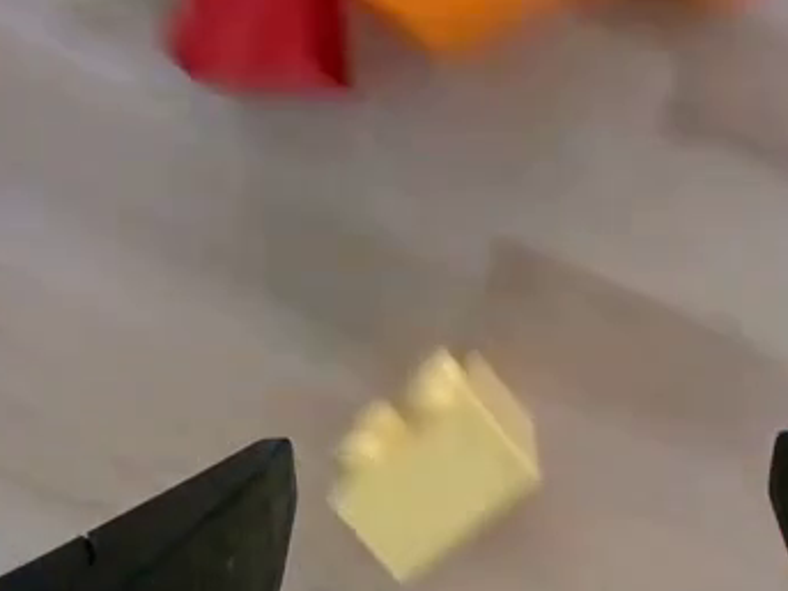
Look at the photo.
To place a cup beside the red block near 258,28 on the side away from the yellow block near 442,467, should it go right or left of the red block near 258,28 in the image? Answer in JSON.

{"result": "left"}

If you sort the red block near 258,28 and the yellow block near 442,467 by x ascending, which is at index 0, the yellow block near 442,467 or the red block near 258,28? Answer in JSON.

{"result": "the red block"}

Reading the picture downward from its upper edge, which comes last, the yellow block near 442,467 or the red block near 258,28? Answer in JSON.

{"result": "the yellow block"}

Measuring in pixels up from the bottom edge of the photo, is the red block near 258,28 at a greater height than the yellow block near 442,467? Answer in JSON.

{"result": "yes"}

